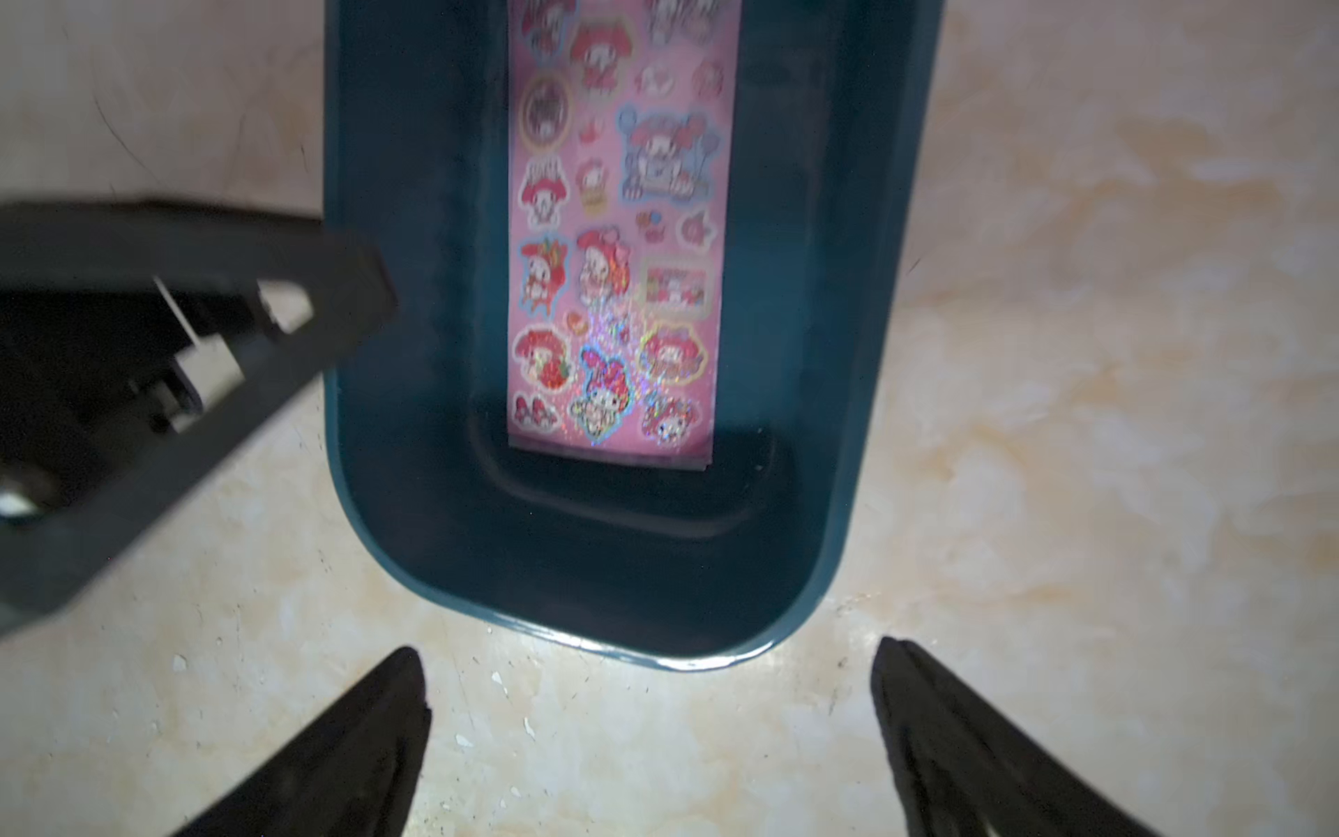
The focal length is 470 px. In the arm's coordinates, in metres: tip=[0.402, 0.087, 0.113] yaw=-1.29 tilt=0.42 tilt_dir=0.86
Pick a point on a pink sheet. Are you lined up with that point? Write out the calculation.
Pink sheet: at (621, 68)
Where the gripper would land: (713, 510)
Offset right in the picture ≈ -0.037 m
Offset up in the picture ≈ 0.154 m
Picture right, in the arm's axes = (cos(yaw), sin(yaw)) = (cos(-1.29), sin(-1.29)) = (0.277, -0.961)
Picture up, in the arm's axes = (-sin(yaw), cos(yaw)) = (0.961, 0.277)
Move = offset right * picture right + offset up * picture up = -0.037 * (0.277, -0.961) + 0.154 * (0.961, 0.277) = (0.138, 0.078) m
Goal = tip + move = (0.402, 0.087) + (0.138, 0.078) = (0.540, 0.165) m
Length of the move = sqrt(0.138^2 + 0.078^2) = 0.159 m
Lined up (within 0.02 m)? 0.159 >= 0.02, so no
